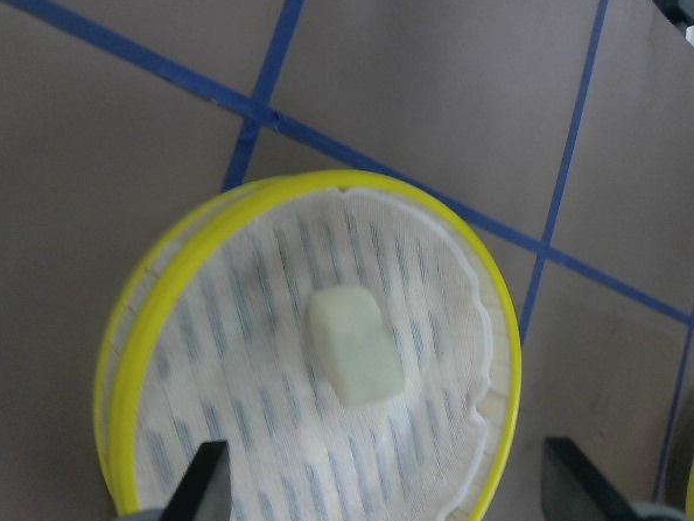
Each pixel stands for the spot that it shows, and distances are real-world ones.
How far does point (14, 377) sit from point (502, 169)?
31.3 centimetres

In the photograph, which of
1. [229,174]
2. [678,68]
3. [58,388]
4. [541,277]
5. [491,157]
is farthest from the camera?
[678,68]

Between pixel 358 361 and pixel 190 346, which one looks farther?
pixel 358 361

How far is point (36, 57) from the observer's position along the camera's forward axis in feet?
0.750

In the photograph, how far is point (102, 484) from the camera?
25.5 cm

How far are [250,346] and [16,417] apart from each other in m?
0.105

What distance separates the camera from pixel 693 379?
0.533 metres

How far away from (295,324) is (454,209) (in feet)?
0.475

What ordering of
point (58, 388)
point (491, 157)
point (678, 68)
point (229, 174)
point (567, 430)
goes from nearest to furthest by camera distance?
point (58, 388)
point (229, 174)
point (491, 157)
point (567, 430)
point (678, 68)

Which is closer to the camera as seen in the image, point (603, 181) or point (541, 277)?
point (541, 277)

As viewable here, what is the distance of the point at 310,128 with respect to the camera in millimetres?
298

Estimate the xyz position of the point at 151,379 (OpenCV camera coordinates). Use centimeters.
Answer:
(-8.5, 5.2, 23.5)

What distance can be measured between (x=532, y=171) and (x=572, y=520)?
30.5cm

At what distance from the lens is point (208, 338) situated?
24.9 centimetres

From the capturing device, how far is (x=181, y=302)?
24.0 cm

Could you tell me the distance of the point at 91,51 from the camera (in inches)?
9.42

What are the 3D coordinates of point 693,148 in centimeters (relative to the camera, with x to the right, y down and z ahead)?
(32.4, -10.5, 50.5)

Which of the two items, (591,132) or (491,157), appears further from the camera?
(591,132)

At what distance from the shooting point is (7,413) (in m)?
0.233

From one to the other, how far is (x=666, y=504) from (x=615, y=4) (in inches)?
18.04

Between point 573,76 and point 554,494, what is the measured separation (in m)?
0.356

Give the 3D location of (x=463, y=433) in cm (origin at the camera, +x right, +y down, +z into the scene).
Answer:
(6.9, 10.2, 31.9)

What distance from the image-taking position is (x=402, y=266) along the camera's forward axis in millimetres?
297
